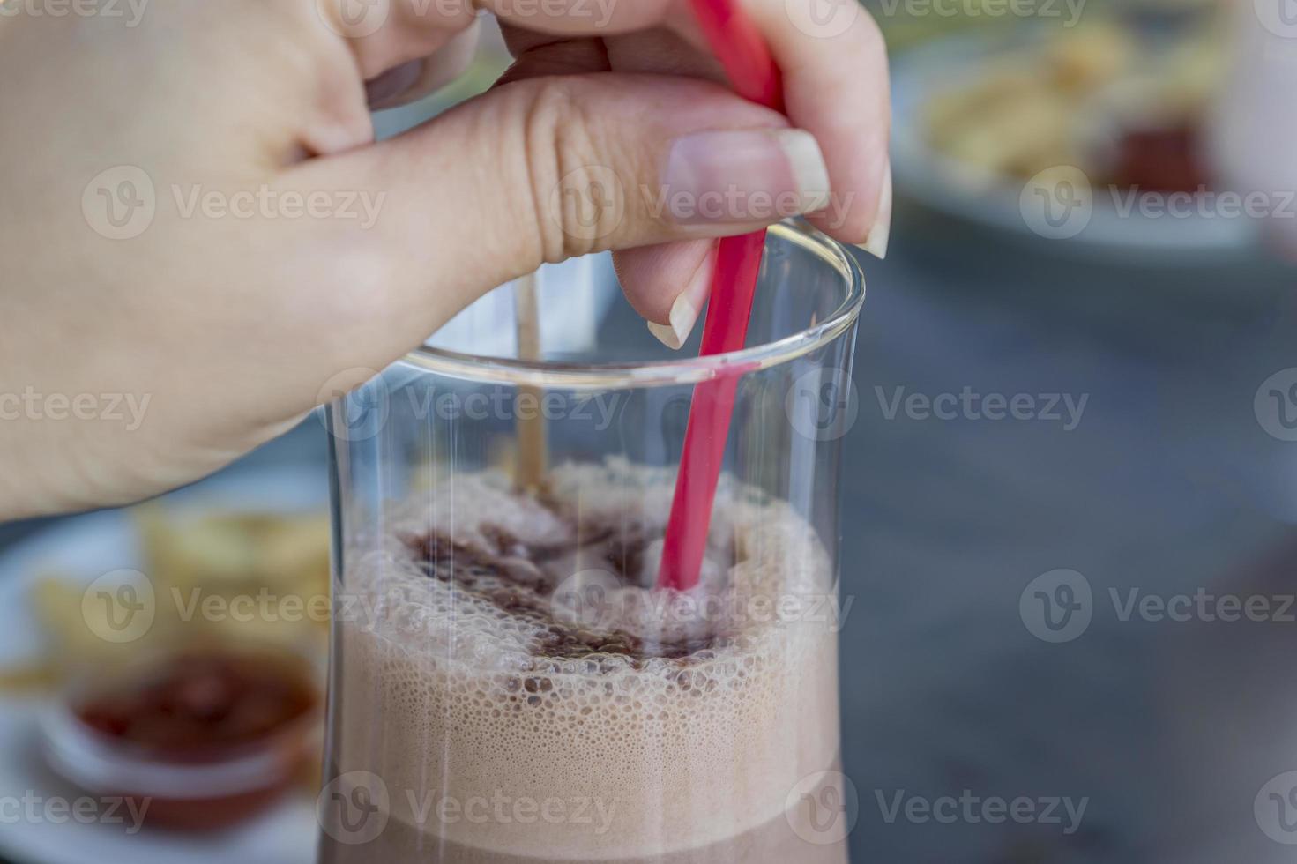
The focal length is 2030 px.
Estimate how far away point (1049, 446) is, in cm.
51.4
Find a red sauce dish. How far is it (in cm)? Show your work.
Position in the image: (192, 733)
Edges: (47, 751), (319, 718)
Size in pixels = sqrt((319 - 47)^2 + (751 - 718)^2) = 274 px
Real size ≈ 6.0 cm
Distance from the camera = focal length * real size / size in pixels = 2030 * 6.0 / 274 = 44.5 cm
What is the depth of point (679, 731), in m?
0.282
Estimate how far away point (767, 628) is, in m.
0.290
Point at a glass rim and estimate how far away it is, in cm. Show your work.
Position in the image: (667, 368)
Edges: (398, 361), (861, 299)
Size in pixels = sqrt((861 - 398)^2 + (361 - 299)^2) = 467 px
Real size ≈ 6.3 cm
Distance from the camera = focal length * real size / size in pixels = 2030 * 6.3 / 467 = 27.4 cm
